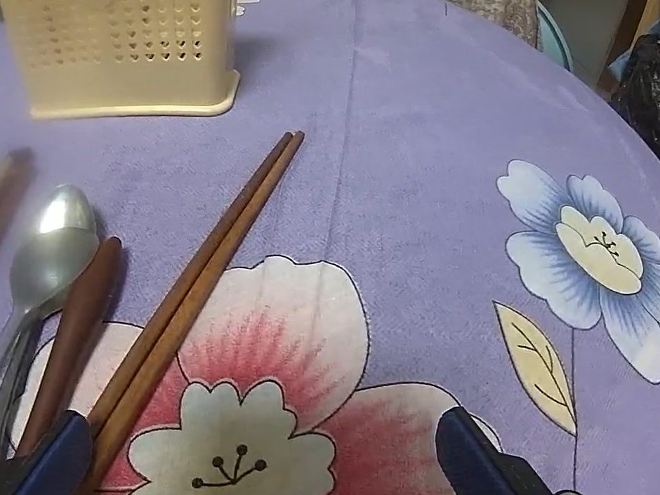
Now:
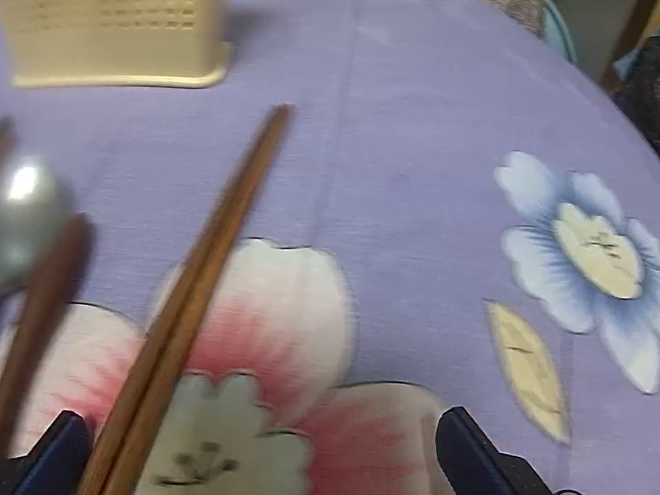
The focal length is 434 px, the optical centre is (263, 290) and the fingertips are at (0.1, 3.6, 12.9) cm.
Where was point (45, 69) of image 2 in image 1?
[62, 101]
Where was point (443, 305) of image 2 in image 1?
[451, 309]
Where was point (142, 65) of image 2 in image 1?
[154, 96]
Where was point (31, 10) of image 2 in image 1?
[45, 45]
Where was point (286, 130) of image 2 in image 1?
[295, 153]
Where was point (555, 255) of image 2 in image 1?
[558, 257]
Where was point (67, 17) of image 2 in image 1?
[80, 50]
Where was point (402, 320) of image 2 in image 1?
[413, 325]
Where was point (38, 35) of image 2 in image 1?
[53, 68]
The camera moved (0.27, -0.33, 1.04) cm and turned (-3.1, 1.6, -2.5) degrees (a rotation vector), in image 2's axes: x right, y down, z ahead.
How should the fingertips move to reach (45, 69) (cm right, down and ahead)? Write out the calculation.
Same point in image 1: (62, 101)
Lens distortion: too large to triangulate
Depth by eye ≈ 20.6 cm
Right of the camera ≈ -12.7 cm
Down from the camera ≈ -12.9 cm
From the fingertips = (right, down, depth) - fingertips = (-12.7, -12.9, 20.6) - (0.1, 3.6, 12.9) = (-12.8, -16.5, 7.7) cm
Between the fingers? no
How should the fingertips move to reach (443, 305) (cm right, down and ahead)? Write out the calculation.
Same point in image 1: (451, 309)
Lens distortion: too large to triangulate
Depth by eye ≈ 14.8 cm
Right of the camera ≈ 6.5 cm
Down from the camera ≈ 0.5 cm
From the fingertips = (right, down, depth) - fingertips = (6.5, 0.5, 14.8) - (0.1, 3.6, 12.9) = (6.4, -3.1, 1.9) cm
Between the fingers? no
